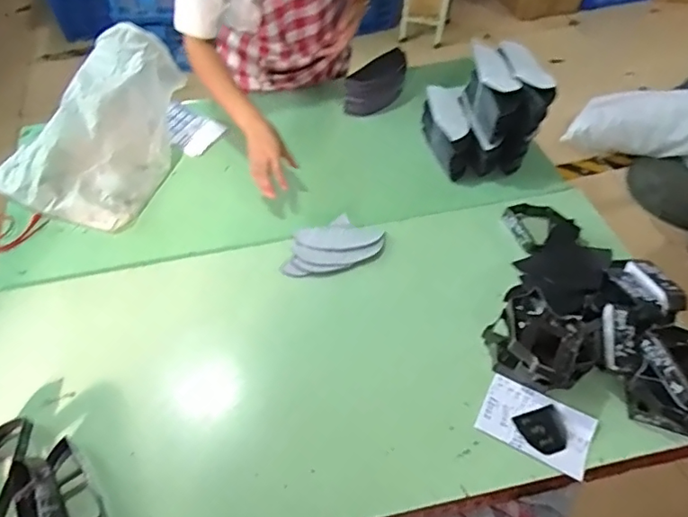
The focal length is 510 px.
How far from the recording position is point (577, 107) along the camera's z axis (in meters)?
2.484

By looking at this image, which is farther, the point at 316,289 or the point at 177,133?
the point at 177,133

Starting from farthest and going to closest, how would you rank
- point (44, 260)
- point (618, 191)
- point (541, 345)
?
point (618, 191) → point (44, 260) → point (541, 345)

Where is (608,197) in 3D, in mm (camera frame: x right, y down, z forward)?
(998, -232, 2059)

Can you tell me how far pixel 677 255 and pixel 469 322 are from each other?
1.449m

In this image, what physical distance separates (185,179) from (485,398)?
74.9 centimetres

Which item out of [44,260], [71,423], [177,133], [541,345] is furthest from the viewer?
[177,133]

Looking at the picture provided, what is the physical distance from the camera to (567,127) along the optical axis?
235.9 centimetres

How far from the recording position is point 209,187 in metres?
1.074

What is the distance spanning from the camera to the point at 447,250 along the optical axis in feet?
3.323

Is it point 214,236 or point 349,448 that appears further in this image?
point 214,236

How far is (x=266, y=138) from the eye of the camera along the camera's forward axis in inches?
39.66

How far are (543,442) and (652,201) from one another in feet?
5.676

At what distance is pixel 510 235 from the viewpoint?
3.386 feet

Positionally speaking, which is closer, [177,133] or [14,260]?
[14,260]

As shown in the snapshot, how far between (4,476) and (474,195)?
988 millimetres

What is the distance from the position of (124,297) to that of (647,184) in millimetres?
2085

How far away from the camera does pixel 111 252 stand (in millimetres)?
983

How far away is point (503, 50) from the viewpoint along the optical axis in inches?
43.12

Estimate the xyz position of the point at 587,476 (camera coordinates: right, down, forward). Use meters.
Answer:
(0.351, 0.317, 0.775)

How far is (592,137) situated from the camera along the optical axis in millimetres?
2267

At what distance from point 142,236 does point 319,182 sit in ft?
1.308

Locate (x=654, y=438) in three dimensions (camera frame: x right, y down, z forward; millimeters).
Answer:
(457, 267, 803)
